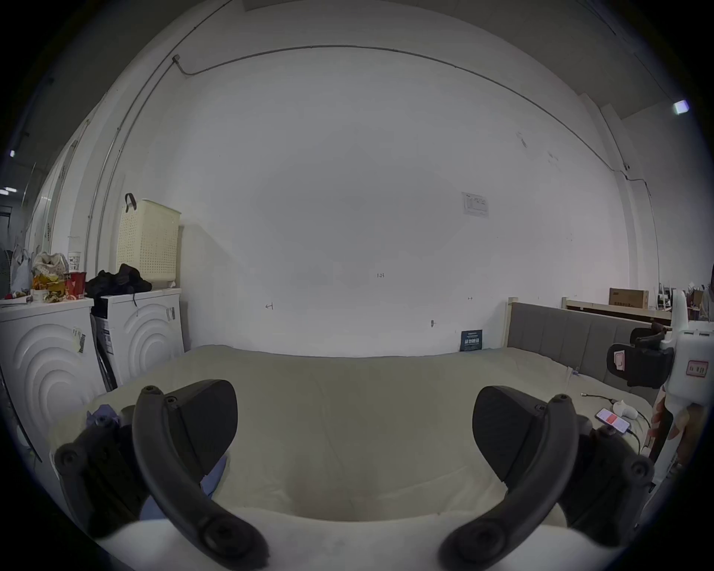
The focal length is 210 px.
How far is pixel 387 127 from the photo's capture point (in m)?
1.167

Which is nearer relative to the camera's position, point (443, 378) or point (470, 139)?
point (443, 378)

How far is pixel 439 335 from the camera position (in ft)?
4.076

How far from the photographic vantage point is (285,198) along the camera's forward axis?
1149mm

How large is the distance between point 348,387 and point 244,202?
119.9cm

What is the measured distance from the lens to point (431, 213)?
121.1 cm

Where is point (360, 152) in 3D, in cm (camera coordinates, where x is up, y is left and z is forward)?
(85.4, -2.0, 116.6)

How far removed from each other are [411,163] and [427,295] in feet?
2.821

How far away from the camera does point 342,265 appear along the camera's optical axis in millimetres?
1188

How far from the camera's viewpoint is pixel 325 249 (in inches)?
46.36

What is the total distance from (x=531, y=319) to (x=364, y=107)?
1806 mm

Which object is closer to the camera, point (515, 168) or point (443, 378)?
point (443, 378)

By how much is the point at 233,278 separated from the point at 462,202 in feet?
5.069

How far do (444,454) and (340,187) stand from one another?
52.11 inches

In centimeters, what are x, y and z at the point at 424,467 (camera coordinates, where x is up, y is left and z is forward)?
(-42.7, -15.8, 36.0)

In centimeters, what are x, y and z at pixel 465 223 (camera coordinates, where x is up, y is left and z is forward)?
(41.6, -71.0, 123.0)

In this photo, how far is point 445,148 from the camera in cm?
119.7

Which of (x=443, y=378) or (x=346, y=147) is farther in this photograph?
(x=346, y=147)

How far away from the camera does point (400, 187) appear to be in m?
1.192

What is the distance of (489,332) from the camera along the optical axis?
1271 mm

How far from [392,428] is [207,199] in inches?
63.18
